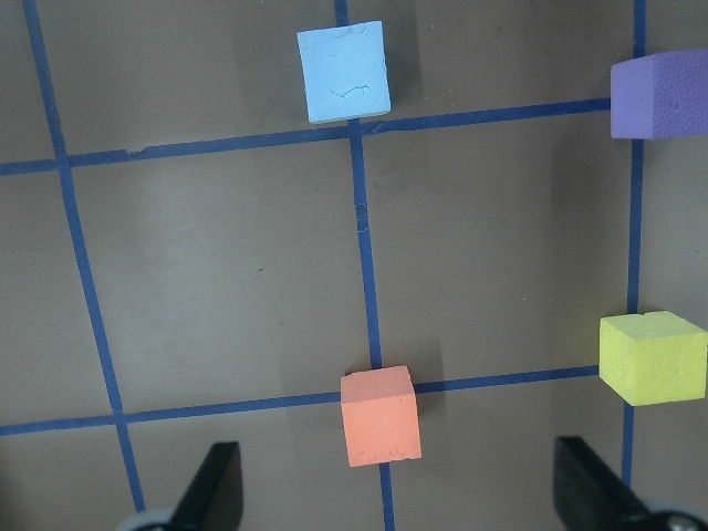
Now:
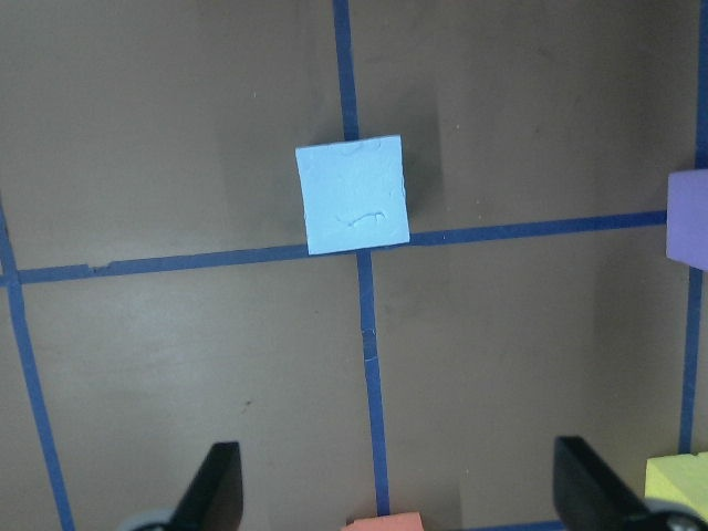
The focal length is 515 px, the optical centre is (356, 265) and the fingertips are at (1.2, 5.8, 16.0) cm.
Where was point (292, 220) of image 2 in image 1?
[296, 109]
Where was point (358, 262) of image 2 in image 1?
[351, 147]
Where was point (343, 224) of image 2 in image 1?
[336, 95]
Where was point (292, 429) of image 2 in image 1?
[298, 293]
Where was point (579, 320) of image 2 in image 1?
[538, 194]
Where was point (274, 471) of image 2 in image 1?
[284, 330]
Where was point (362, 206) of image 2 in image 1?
[351, 80]
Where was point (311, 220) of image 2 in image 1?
[310, 93]
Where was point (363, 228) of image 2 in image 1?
[352, 99]
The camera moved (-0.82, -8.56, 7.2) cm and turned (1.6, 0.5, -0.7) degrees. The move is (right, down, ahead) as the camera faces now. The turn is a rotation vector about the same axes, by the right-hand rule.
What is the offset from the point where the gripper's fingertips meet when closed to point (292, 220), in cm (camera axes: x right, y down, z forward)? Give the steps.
Same point in image 1: (296, 109)
Lens distortion: small
With the camera's turn undone = (296, 109) rotated by (-1.6, -0.5, 0.7) degrees = (294, 124)
Parallax in y = 124 - 220 = -96 px
Pixels from centre = 124 - 265 = -141 px
Depth = (focal length × move down - pixels from centre × move ahead) / parallax = (515 × (-8.56) - (-141) × 7.2) / (-96) = (-4408.4 - (-1015.2)) / (-96) = -3393.2 / (-96) = 35.3 cm
Right of the camera = (x - centre x) × depth / focal length = (292 - 356) × 35.3 / 515 = -4.4 cm
Down from the camera = (y - centre y) × depth / focal length = (220 - 265) × 35.3 / 515 = -3.1 cm
Offset = (right, down, depth) - fingertips = (-4.4, -3.1, 35.3) - (1.2, 5.8, 16.0) = (-5.6, -8.9, 19.3) cm
Is that point where the fingertips would close? no
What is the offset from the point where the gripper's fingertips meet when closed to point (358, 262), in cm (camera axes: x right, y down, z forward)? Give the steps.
Same point in image 1: (351, 147)
Lens distortion: small
With the camera's turn undone = (351, 147) rotated by (-1.6, -0.5, 0.7) degrees = (348, 162)
Parallax in y = 162 - 262 = -100 px
Pixels from centre = 162 - 265 = -103 px
Depth = (focal length × move down - pixels from centre × move ahead) / parallax = (515 × (-8.56) - (-103) × 7.2) / (-100) = (-4408.4 - (-741.6)) / (-100) = -3666.8 / (-100) = 36.7 cm
Right of the camera = (x - centre x) × depth / focal length = (358 - 356) × 36.7 / 515 = 0.1 cm
Down from the camera = (y - centre y) × depth / focal length = (262 - 265) × 36.7 / 515 = -0.2 cm
Offset = (right, down, depth) - fingertips = (0.1, -0.2, 36.7) - (1.2, 5.8, 16.0) = (-1.1, -6.0, 20.7) cm
Is that point where the fingertips would close? no
